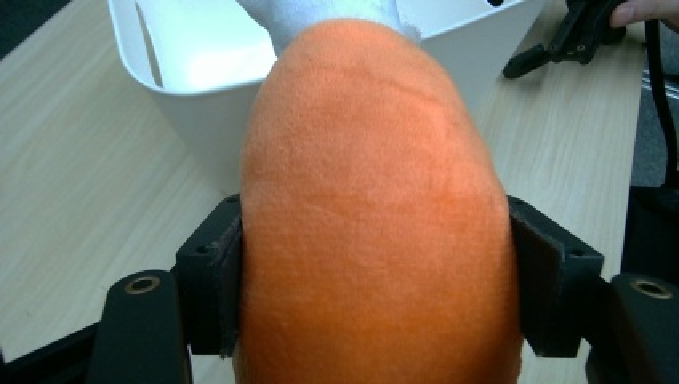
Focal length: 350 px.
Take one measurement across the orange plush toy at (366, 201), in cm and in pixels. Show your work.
Physical size ≈ 6.1 cm
Edges: (242, 201), (506, 201)
Size in pixels = 506 − 242 = 264 px
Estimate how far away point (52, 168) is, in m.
0.301
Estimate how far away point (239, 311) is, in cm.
7.4
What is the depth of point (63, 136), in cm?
31.5
